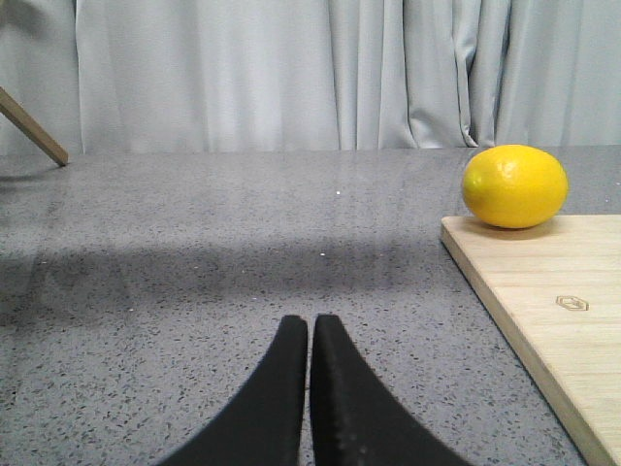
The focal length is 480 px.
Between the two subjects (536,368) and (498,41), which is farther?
(498,41)

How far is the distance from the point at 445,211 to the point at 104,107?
1.645 feet

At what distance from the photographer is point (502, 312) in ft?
0.914

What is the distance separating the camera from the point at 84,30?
2.127ft

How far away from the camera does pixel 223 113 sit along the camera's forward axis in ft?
2.329

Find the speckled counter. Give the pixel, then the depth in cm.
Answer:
(195, 273), 35.8 cm

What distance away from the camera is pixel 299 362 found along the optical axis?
90 mm

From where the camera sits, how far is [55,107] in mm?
685

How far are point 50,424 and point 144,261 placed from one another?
0.167 m

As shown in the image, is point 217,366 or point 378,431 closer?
point 378,431

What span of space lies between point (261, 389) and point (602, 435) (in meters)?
0.175

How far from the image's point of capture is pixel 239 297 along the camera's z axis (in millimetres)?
325

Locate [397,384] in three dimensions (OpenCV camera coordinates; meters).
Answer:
(0.044, 0.087, 0.243)

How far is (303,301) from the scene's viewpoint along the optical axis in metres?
0.318

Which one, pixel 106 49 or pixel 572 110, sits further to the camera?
pixel 572 110

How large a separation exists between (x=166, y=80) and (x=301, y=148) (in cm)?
21.4

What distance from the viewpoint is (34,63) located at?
66.0cm

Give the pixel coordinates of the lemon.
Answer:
[514,185]

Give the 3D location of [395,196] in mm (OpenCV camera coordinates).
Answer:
(91, -18, 517)
